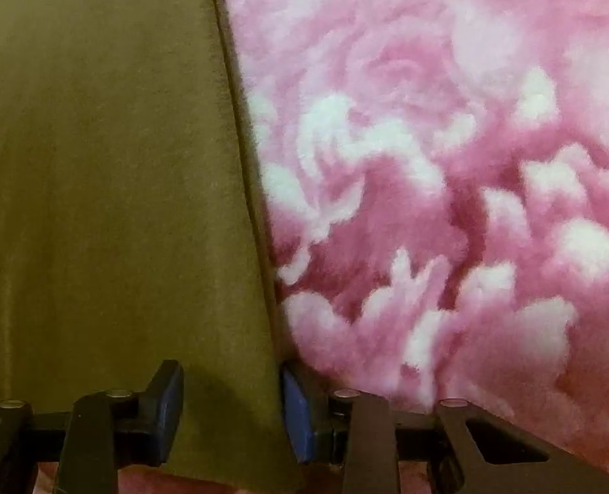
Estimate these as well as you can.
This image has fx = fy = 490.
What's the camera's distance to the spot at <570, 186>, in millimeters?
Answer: 120 mm
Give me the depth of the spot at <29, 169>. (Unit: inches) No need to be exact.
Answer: 9 in
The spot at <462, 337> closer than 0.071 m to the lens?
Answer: No
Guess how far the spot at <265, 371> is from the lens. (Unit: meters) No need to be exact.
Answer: 0.15 m
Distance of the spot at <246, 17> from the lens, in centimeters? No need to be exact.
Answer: 17 cm
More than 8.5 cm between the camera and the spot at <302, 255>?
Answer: Yes
